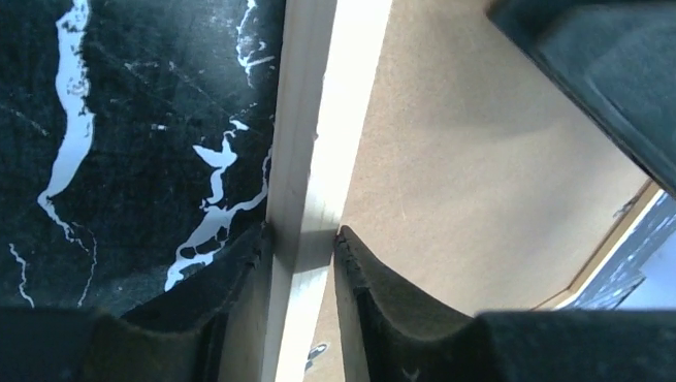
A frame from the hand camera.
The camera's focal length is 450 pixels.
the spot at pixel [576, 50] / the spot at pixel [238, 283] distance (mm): 86
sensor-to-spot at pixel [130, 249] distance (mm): 123
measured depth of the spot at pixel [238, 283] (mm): 91
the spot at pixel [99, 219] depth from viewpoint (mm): 111
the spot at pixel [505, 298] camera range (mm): 337
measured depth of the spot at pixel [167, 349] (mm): 43
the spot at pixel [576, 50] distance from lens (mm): 96
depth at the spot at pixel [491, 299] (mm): 322
